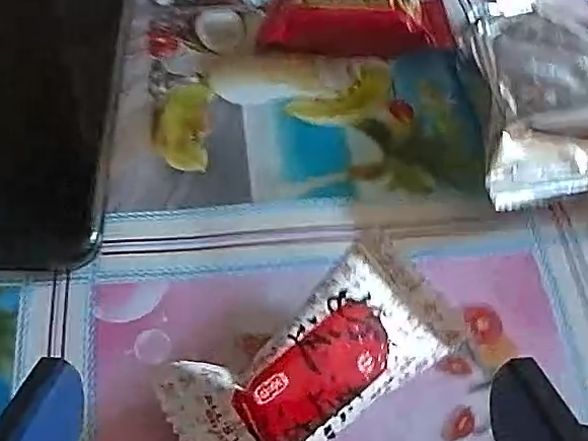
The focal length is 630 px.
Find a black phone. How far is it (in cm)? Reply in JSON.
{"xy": [13, 102], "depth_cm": 19.1}
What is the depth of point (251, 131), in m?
0.199
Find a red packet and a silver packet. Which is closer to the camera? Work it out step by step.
Red packet: pixel (350, 16), depth ≈ 21.0 cm
Silver packet: pixel (559, 112), depth ≈ 18.1 cm
Comparison: 18.1 < 21.0
Closer: silver packet
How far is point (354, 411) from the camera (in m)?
0.137
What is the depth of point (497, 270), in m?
0.173
